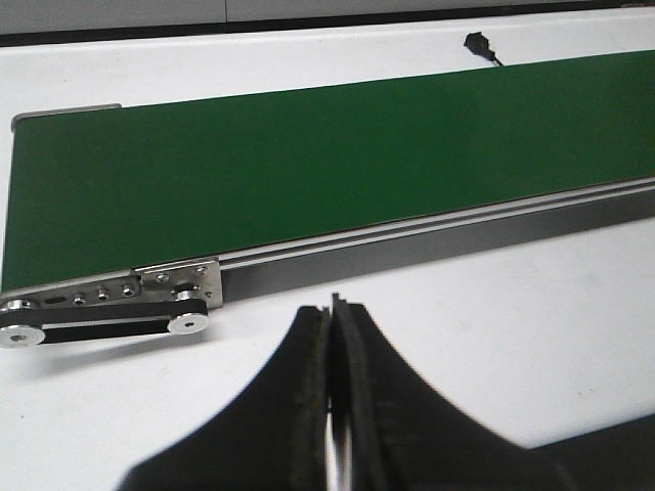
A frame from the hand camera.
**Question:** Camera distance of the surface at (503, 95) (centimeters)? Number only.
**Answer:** 45.4

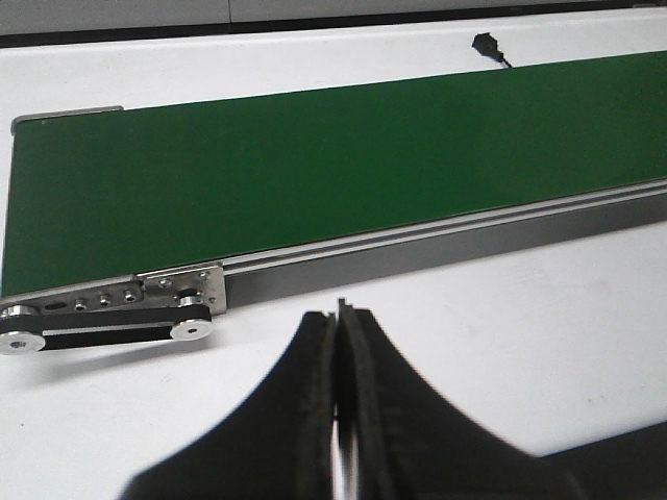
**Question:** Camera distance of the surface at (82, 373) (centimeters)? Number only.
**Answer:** 35.1

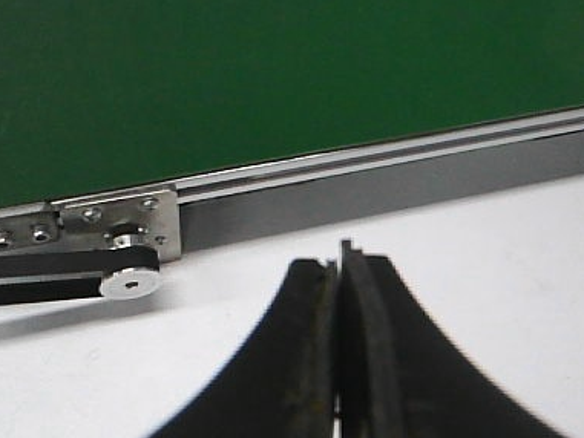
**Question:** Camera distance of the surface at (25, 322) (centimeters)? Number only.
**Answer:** 37.7

